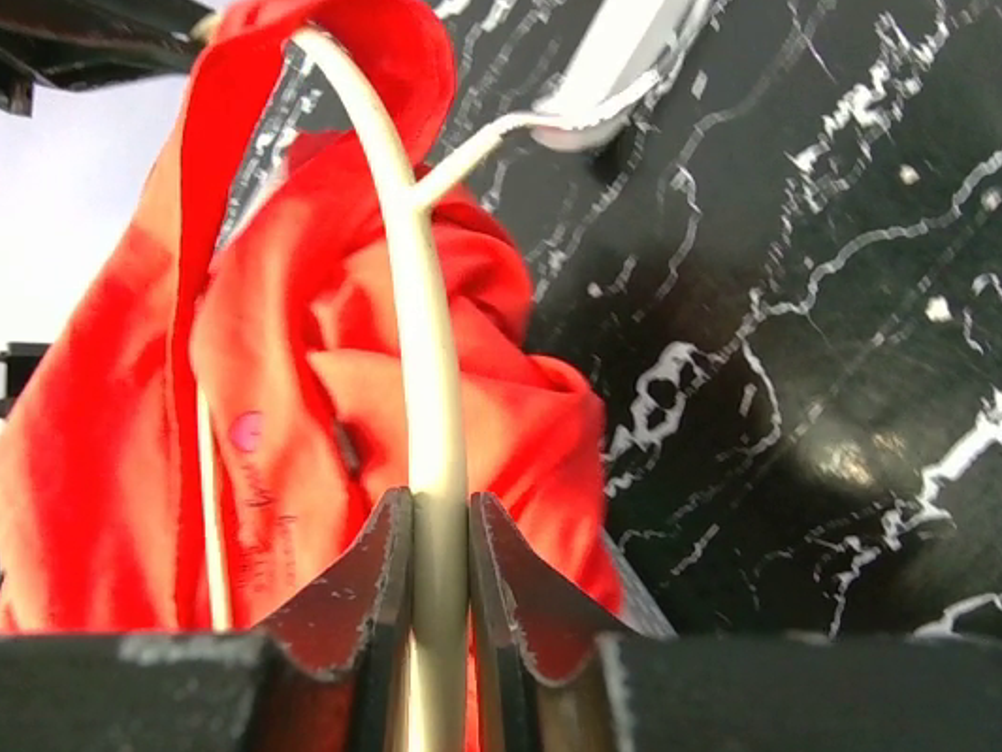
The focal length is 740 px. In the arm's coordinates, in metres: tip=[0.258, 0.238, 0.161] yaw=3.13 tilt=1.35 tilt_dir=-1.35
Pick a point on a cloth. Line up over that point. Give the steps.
Cloth: at (285, 334)
Where the gripper would land: (766, 580)
Offset right in the image ≈ -0.067 m
Offset up in the image ≈ 0.063 m
Image right, in the arm's axes = (cos(yaw), sin(yaw)) = (cos(3.13), sin(3.13)) = (-1.000, 0.012)
Image up, in the arm's axes = (-sin(yaw), cos(yaw)) = (-0.012, -1.000)
Move = offset right * image right + offset up * image up = -0.067 * (-1.000, 0.012) + 0.063 * (-0.012, -1.000) = (0.066, -0.064) m
Target = tip + move = (0.258, 0.238) + (0.066, -0.064) = (0.324, 0.174) m
Length of the move = sqrt(0.066^2 + (-0.064)^2) = 0.092 m
Lined up before the move (within 0.02 m)? 0.092 >= 0.02, so no
